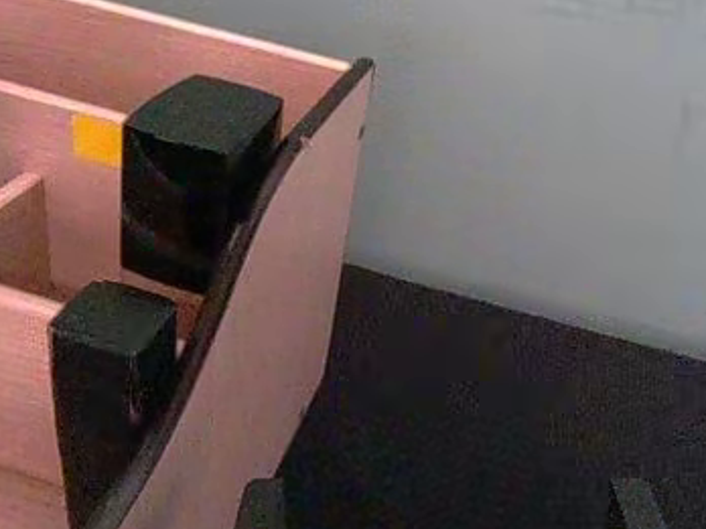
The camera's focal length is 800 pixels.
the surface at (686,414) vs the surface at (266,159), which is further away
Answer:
The surface at (686,414).
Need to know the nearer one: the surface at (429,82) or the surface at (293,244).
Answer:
The surface at (293,244).
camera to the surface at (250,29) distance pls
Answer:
14.4 inches.
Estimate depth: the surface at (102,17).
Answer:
10.6 inches.
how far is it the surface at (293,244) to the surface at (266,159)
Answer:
1.3 inches.
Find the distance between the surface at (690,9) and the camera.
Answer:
12.3 inches.
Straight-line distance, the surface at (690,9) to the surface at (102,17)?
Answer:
8.8 inches.
